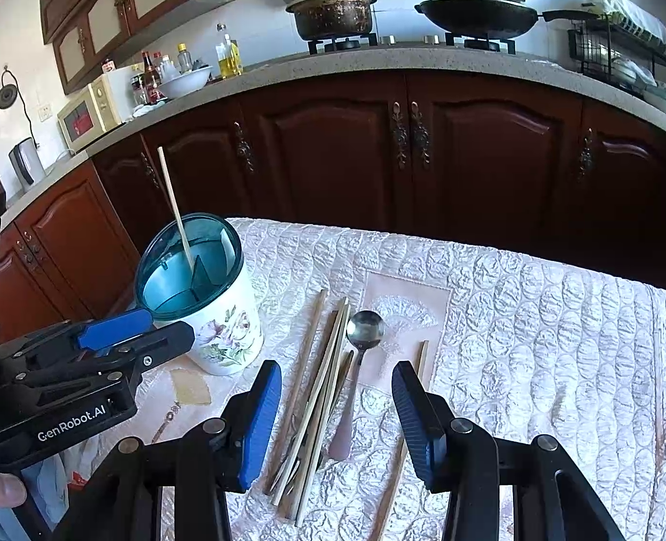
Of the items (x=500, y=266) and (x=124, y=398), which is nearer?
(x=124, y=398)

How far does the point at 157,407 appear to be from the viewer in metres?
0.268

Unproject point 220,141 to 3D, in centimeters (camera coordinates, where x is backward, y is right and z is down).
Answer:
(-70.9, -29.9, -35.3)

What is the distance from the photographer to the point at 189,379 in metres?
0.296

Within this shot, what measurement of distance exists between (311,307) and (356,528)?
0.808ft

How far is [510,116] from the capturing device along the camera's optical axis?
480 mm

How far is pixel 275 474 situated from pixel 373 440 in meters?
0.091

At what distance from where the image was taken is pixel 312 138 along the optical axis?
2.151 feet

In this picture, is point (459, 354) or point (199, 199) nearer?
point (459, 354)

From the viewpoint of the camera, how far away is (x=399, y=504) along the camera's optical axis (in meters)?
0.176

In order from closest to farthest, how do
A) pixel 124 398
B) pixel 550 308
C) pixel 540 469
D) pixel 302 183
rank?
pixel 540 469 < pixel 124 398 < pixel 550 308 < pixel 302 183

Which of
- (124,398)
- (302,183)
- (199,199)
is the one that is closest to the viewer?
(124,398)

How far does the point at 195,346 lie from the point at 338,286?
0.586 feet

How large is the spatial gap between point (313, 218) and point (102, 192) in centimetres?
92.2

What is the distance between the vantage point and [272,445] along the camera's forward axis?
231 millimetres

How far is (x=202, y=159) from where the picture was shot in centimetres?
76.4

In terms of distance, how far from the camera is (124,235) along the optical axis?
42.44 inches

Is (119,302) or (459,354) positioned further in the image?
(119,302)

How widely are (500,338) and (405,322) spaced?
0.106 metres

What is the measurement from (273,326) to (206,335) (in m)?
0.106

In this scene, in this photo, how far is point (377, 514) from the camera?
0.566 feet

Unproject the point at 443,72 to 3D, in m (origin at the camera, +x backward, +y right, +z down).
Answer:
(-0.466, 0.216, -0.399)

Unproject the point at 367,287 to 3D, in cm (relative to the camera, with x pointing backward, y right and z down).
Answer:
(-34.2, 3.9, 1.9)
